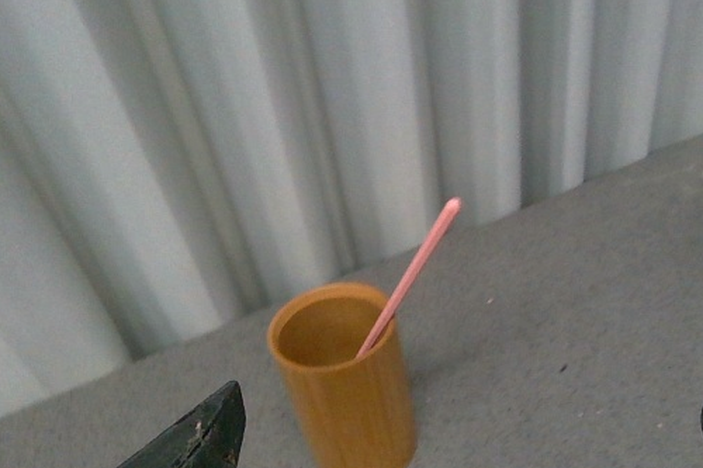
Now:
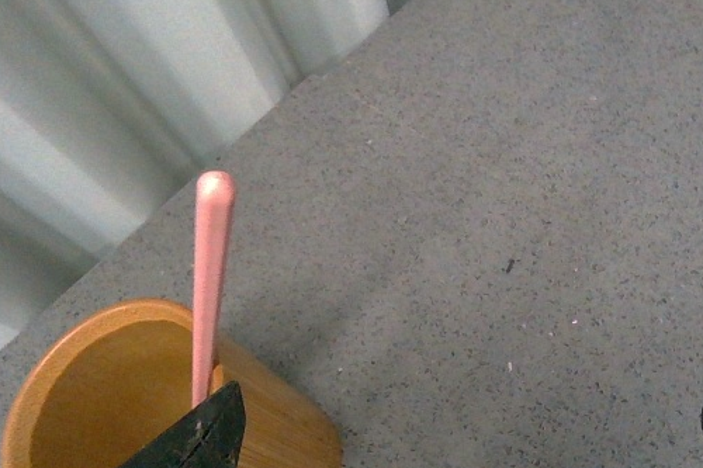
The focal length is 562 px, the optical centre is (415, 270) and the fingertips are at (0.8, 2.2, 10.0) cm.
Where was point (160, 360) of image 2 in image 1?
[345, 329]
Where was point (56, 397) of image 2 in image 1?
[291, 323]
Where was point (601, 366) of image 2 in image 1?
[611, 441]
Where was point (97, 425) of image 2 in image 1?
[300, 352]
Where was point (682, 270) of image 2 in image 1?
[684, 400]
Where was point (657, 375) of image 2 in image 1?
[649, 457]
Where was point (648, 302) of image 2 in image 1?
[654, 413]
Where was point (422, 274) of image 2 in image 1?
[501, 359]
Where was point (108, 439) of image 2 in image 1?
[302, 361]
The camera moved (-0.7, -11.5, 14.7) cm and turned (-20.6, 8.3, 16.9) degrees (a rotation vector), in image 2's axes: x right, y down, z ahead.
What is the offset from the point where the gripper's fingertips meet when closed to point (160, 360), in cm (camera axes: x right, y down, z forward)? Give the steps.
Same point in image 1: (345, 329)
Lens distortion: small
With the camera's turn undone = (345, 329) rotated by (20.6, -8.3, -16.9) degrees = (249, 157)
Parallax in y = 157 - 360 = -203 px
Pixels from centre = 157 - 270 = -113 px
Depth = (focal length * move down - pixels from centre * move ahead) / parallax = (562 * (-11.5) - (-113) * 14.7) / (-203) = (-6463 - (-1661.1)) / (-203) = -4801.9 / (-203) = 23.7 cm
Right of the camera = (x - centre x) * depth / focal length = (160 - 415) * 23.7 / 562 = -10.8 cm
Down from the camera = (y - centre y) * depth / focal length = (360 - 270) * 23.7 / 562 = 3.8 cm
Offset = (right, down, depth) - fingertips = (-10.8, 3.8, 23.7) - (0.8, 2.2, 10.0) = (-11.6, 1.6, 13.7) cm
Between the fingers? no
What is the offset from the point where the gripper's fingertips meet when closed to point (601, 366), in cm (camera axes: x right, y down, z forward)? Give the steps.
Same point in image 1: (611, 441)
Lens distortion: small
With the camera's turn undone = (611, 441) rotated by (20.6, -8.3, -16.9) degrees = (529, 186)
Parallax in y = 186 - 366 = -180 px
Pixels from centre = 186 - 270 = -84 px
Depth = (focal length * move down - pixels from centre * move ahead) / parallax = (562 * (-11.5) - (-84) * 14.7) / (-180) = (-6463 - (-1234.8)) / (-180) = -5228.2 / (-180) = 29.0 cm
Right of the camera = (x - centre x) * depth / focal length = (601 - 415) * 29.0 / 562 = 9.6 cm
Down from the camera = (y - centre y) * depth / focal length = (366 - 270) * 29.0 / 562 = 5.0 cm
Offset = (right, down, depth) - fingertips = (9.6, 5.0, 29.0) - (0.8, 2.2, 10.0) = (8.8, 2.8, 19.0) cm
Between the fingers? no
